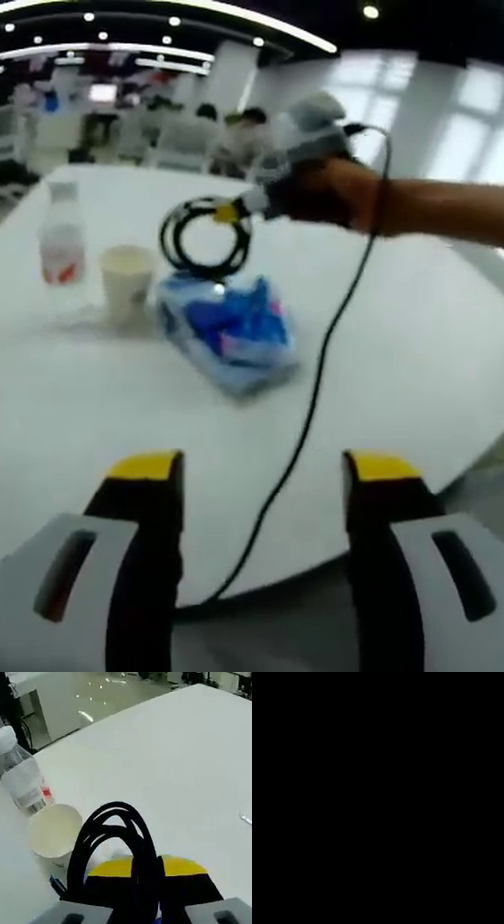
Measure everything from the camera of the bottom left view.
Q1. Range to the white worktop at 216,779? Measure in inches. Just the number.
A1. 13.4

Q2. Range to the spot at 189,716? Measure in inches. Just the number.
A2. 20.2

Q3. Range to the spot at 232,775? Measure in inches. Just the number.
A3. 13.4

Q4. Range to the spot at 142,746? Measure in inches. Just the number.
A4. 16.9

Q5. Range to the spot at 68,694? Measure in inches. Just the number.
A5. 64.0

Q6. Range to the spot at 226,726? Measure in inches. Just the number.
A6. 18.5

